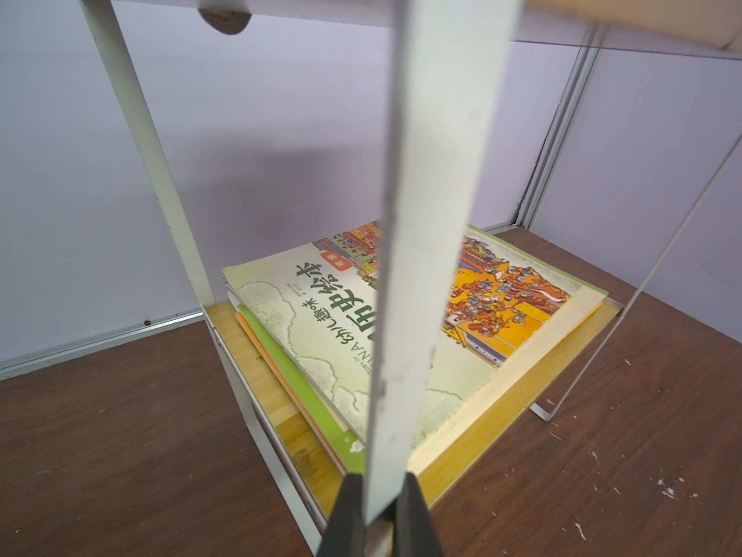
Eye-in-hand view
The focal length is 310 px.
> In the image seen by the wrist camera, must the arm shift upward or downward to aim at the bookshelf seen at (450, 41)?
Up.
